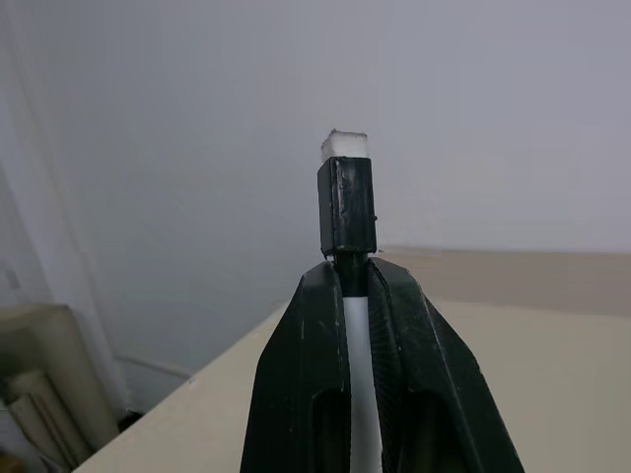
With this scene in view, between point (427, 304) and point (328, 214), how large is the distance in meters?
0.034

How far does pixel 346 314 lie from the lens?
0.091 meters

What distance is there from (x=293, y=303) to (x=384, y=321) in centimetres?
1.9

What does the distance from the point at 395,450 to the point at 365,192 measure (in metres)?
0.058

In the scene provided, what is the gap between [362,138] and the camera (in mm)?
105

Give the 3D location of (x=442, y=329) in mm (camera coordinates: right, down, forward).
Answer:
(23, 16, 70)

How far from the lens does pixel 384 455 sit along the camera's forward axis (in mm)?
70

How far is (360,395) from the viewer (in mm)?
83

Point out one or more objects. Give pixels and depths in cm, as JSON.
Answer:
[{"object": "white marker", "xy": [347, 211], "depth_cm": 9.5}]

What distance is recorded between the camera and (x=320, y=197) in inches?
4.10

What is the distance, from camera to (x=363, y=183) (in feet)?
0.322

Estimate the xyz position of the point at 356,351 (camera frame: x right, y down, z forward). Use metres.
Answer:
(0.009, 0.025, 0.088)

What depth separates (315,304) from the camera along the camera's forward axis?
7.5 centimetres

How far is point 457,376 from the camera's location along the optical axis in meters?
0.061
